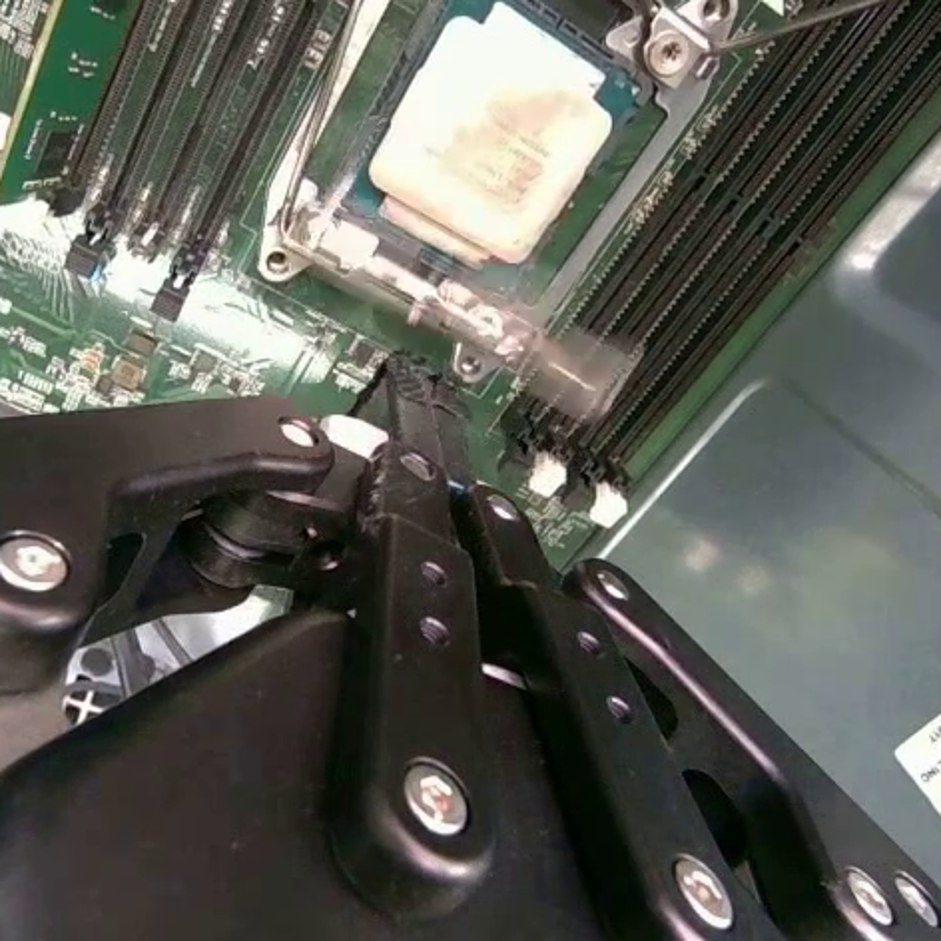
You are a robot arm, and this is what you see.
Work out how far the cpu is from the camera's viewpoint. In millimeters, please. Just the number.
169
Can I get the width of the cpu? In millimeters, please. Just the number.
42
